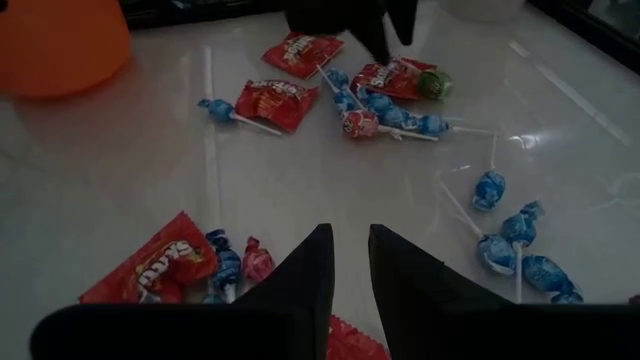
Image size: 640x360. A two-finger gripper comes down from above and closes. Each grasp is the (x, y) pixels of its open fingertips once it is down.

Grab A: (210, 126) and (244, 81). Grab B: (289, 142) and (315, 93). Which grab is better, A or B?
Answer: A

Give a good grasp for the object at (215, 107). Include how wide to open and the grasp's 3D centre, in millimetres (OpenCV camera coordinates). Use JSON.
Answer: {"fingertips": [[257, 130], [299, 80]], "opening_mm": 86, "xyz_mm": [-43, -79, 329]}

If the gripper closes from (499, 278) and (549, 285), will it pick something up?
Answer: No

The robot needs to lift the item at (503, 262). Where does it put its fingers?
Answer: [[460, 248], [554, 255]]

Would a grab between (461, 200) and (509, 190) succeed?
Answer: Yes

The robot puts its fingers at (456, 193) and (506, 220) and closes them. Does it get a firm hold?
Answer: No

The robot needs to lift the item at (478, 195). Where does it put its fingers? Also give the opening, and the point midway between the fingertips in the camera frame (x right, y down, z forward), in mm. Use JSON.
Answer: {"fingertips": [[463, 189], [509, 201]], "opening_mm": 34, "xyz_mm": [128, 11, 253]}

